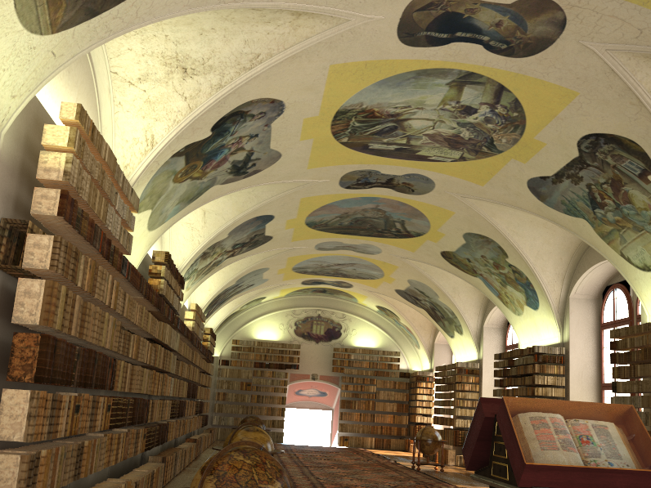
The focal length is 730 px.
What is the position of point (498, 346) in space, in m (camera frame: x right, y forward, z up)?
(6.65, 27.66, -3.96)

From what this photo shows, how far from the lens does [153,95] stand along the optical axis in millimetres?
11258

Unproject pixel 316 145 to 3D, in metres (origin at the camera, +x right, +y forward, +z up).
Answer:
(-0.20, 15.43, 2.10)

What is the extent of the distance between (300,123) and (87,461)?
7316 mm

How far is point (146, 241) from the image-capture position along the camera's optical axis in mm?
14624

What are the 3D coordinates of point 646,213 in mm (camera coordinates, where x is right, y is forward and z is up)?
(6303, 14088, 594)

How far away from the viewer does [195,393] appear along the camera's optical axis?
25.0 meters

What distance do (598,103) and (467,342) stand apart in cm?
1782

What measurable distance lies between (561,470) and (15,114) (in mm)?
6062

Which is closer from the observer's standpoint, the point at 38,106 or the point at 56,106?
the point at 38,106

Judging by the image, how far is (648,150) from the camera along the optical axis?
12604mm

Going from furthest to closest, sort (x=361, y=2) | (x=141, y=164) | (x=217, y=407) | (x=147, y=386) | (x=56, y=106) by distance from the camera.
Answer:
(x=217, y=407)
(x=147, y=386)
(x=141, y=164)
(x=361, y=2)
(x=56, y=106)

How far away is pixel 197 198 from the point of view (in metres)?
15.3

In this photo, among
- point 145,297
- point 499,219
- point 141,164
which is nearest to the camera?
point 141,164

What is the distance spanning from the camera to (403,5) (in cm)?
1026

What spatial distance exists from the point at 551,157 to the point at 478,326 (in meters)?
14.3

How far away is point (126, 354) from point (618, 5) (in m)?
8.92

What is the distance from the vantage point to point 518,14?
1042 cm

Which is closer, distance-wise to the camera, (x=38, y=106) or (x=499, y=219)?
(x=38, y=106)

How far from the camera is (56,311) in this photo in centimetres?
755

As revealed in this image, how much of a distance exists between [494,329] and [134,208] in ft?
63.7

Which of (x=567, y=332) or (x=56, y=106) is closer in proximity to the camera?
(x=56, y=106)

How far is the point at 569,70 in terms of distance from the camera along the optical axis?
11.6 meters
